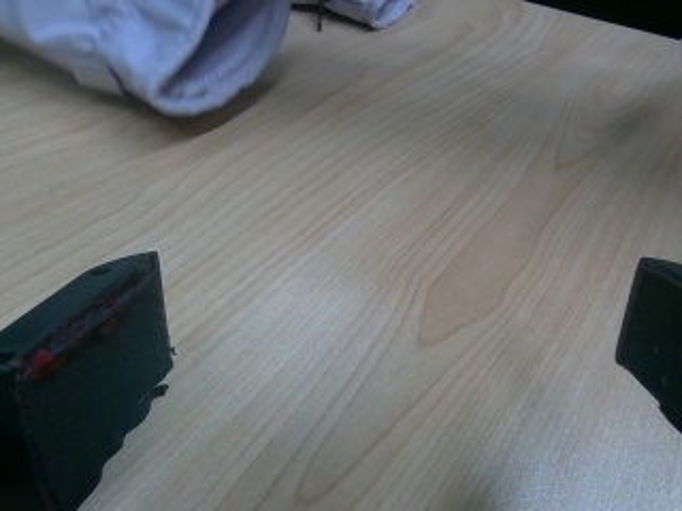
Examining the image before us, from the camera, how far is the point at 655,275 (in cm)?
8.1

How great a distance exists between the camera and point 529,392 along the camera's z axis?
0.136 meters

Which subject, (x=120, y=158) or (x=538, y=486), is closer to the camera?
(x=538, y=486)

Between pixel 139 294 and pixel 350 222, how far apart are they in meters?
0.118

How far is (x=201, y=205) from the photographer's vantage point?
0.190m

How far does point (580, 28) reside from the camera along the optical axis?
1.174 feet

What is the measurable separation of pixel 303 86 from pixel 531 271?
171mm

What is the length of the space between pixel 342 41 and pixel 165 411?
276 millimetres

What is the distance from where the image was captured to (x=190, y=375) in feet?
0.443

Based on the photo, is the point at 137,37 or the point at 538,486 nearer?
the point at 538,486

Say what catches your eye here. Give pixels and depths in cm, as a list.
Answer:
- glove [175,54]: 20.4 cm

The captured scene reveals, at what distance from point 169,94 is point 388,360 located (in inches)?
6.17

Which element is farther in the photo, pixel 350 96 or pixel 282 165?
pixel 350 96

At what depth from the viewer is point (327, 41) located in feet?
1.046

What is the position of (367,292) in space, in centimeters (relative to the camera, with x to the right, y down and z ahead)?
(0.9, 1.3, 16.0)

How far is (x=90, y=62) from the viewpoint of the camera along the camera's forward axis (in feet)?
0.719

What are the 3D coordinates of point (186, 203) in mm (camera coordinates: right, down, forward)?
(-63, -21, 191)

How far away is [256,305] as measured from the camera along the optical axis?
0.507 ft
